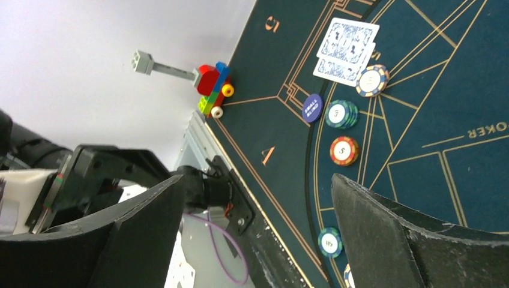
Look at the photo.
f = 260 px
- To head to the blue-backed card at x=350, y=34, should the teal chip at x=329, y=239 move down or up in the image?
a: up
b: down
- a
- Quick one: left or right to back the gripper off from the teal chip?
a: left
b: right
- a
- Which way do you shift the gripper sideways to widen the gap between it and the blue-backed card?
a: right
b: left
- b
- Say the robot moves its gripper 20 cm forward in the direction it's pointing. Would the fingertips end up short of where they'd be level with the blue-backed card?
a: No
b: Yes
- b
